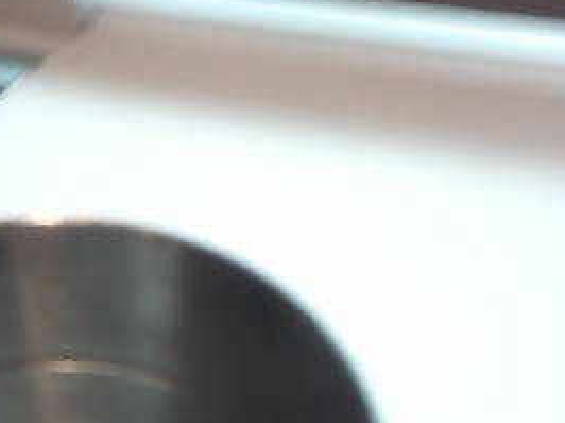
Find the depth of the point at (52, 69). Measure in inches. Tell me briefly.
Answer: The point at (52, 69) is at a depth of 20.1 inches.
Find the depth of the point at (194, 7). Measure in inches. Tell me briefly.
Answer: The camera is separated from the point at (194, 7) by 21.8 inches.
Report the depth value at the point at (534, 49). Measure in inches. Tell me briefly.
Answer: Measured from the camera, the point at (534, 49) is 20.7 inches away.
